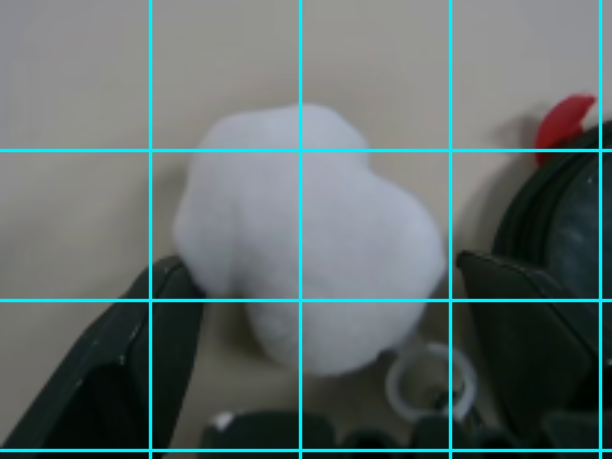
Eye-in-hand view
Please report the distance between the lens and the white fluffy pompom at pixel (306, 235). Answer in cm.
7.5 cm
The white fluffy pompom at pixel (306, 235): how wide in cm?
4.0 cm
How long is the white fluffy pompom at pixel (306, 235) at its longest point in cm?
6.4 cm
